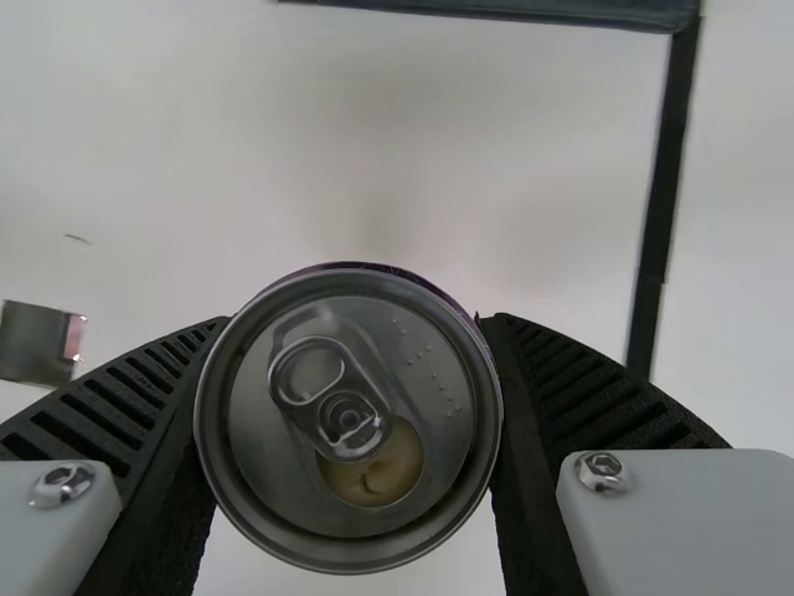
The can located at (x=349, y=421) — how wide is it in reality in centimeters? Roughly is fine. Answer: Probably around 5 centimeters.
